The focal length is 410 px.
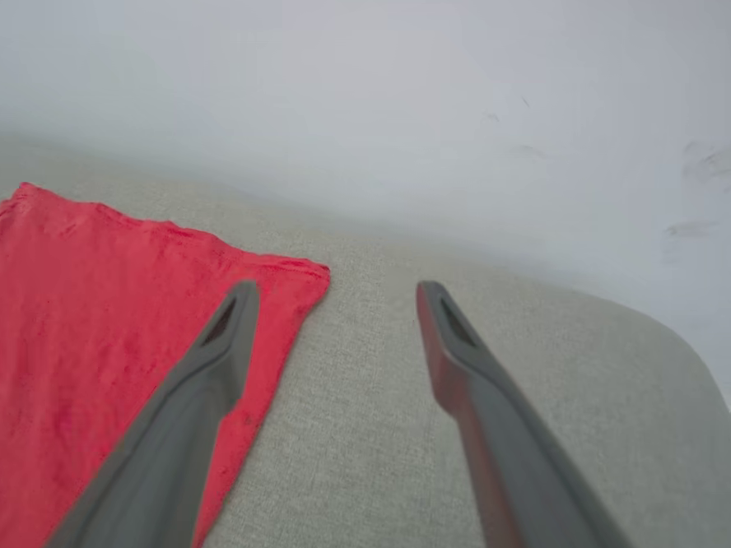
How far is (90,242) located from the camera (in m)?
0.359

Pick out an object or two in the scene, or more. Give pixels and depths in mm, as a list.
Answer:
- wall (384, 77): 453 mm

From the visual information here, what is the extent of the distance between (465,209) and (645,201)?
0.658 feet

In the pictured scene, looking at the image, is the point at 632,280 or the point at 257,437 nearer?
the point at 257,437

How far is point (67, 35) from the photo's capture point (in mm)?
499

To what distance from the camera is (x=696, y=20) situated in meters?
0.357

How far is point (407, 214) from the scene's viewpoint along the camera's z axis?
1.872 feet

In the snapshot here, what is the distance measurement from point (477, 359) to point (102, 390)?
282 millimetres

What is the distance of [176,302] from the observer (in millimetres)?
324

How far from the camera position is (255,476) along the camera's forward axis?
248 millimetres

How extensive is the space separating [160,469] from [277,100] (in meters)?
0.513

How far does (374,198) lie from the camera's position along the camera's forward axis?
566 mm

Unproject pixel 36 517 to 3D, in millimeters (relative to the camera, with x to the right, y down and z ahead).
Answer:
(-192, 143, 212)

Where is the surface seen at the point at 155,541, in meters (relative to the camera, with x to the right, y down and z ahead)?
(-0.029, 0.037, 0.053)

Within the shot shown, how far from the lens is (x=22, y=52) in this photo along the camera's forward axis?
53.1cm

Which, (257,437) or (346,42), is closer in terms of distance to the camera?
(257,437)

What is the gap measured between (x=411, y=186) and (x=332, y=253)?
192 mm

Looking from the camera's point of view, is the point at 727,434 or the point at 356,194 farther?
the point at 356,194
